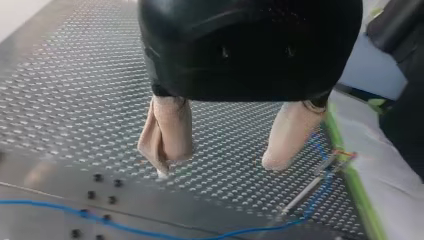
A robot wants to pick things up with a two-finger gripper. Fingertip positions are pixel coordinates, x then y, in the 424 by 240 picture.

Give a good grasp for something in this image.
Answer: [[322, 151], [343, 173]]

